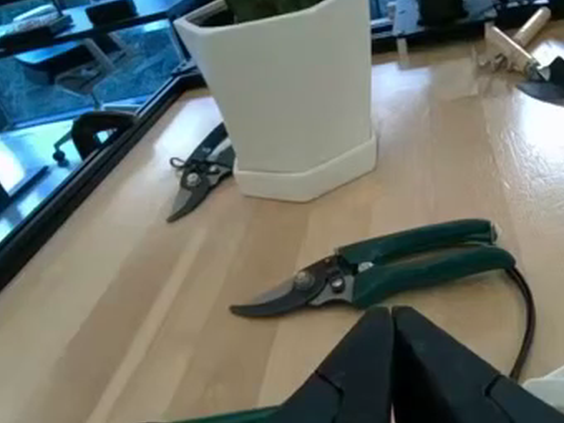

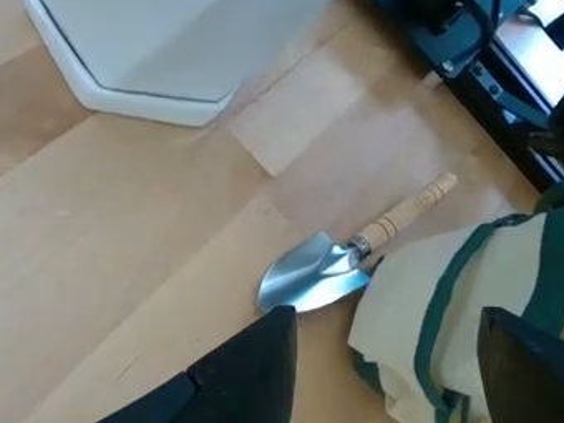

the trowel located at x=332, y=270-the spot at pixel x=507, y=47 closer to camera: the trowel located at x=332, y=270
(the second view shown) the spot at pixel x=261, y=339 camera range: 8.7 centimeters
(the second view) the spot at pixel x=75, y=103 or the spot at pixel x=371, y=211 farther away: the spot at pixel x=371, y=211
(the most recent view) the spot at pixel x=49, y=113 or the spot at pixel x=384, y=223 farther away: the spot at pixel x=384, y=223
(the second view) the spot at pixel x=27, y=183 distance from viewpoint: 28.3 centimeters
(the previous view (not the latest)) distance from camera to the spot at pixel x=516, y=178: 35.9 centimeters
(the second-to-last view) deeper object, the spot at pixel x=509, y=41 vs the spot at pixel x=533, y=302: the spot at pixel x=509, y=41
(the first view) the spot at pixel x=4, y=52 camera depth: 224.2 centimeters
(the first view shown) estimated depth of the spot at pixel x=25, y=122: 392.1 centimeters
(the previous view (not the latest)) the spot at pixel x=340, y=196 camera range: 40.6 centimeters
